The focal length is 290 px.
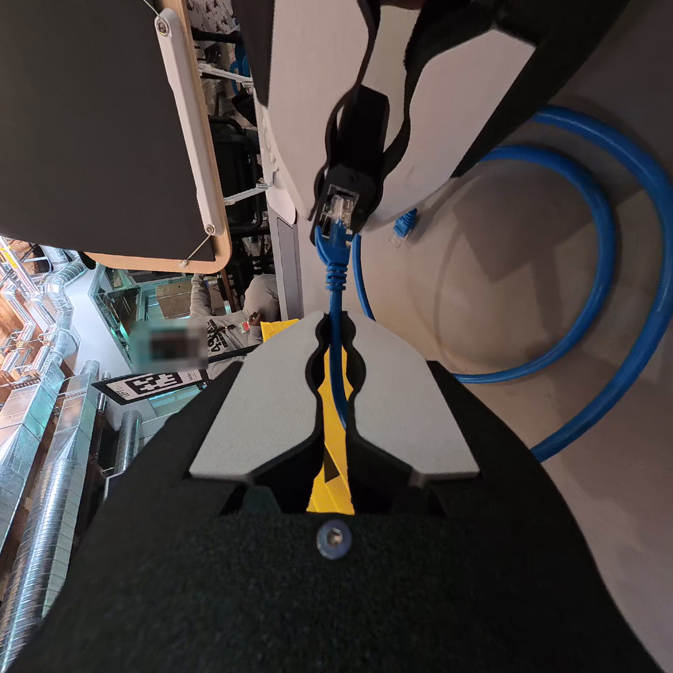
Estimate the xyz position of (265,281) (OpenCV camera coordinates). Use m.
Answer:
(-0.440, -0.350, 1.827)

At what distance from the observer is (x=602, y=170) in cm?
12.1

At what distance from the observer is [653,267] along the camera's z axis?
11.5 cm

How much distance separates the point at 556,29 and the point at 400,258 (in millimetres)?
185

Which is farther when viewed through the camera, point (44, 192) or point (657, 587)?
point (44, 192)

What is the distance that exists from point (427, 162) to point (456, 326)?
0.451ft

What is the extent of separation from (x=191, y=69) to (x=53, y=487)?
14.657 ft

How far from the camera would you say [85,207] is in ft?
1.338

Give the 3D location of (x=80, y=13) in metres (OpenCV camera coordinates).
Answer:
(-0.250, -0.315, 0.286)

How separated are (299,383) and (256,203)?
6.111 ft

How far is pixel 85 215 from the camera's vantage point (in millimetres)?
416

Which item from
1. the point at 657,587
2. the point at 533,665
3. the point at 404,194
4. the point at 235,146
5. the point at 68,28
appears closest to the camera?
the point at 533,665

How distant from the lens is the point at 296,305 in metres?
0.605

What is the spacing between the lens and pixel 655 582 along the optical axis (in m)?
0.144

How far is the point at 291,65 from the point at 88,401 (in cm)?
571.1

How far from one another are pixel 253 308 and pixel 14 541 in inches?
146.44

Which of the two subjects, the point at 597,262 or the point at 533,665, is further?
the point at 597,262

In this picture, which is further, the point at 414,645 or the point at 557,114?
the point at 557,114

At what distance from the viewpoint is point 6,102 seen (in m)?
0.349

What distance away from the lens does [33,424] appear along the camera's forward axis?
10.474 feet

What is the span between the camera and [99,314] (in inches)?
183.44

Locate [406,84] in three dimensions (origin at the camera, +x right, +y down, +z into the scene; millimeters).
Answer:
(23, -81, 93)

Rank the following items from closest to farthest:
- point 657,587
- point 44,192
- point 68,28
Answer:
point 657,587 → point 68,28 → point 44,192
